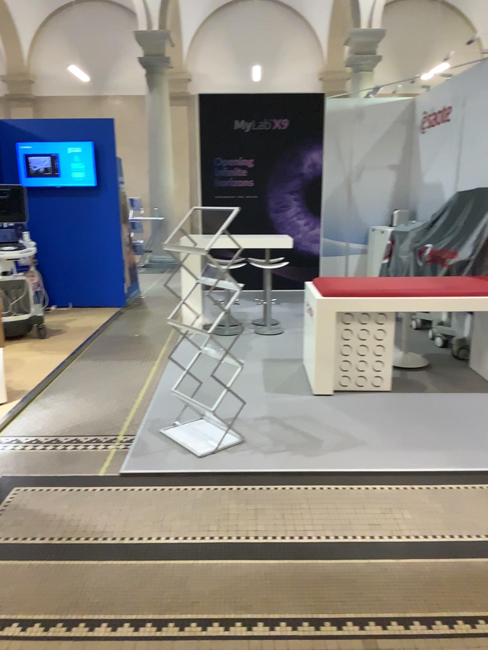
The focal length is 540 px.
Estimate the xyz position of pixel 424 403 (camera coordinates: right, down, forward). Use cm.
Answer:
(132, 62, 392)

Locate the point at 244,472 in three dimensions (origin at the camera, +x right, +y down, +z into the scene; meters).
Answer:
(0.01, 0.85, 2.98)

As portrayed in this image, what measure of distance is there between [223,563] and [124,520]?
0.56 metres

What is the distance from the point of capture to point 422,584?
83.1 inches

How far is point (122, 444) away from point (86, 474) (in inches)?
15.3

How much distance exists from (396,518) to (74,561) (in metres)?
1.46

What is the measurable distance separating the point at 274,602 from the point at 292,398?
6.75 ft

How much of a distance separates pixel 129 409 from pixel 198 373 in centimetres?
60

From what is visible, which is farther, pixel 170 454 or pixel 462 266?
pixel 462 266

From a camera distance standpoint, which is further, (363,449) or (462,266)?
(462,266)

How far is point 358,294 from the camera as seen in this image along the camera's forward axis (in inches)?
158

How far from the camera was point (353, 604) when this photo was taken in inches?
79.3

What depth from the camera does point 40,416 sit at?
3742mm

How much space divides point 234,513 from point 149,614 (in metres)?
0.70

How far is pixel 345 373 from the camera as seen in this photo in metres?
4.18

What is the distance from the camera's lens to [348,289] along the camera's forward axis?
4086 millimetres

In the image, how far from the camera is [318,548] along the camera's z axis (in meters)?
2.33

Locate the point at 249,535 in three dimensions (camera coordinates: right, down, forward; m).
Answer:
(0.03, 0.98, 2.41)

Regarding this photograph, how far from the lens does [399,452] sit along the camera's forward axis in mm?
3189

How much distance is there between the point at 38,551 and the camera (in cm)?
232
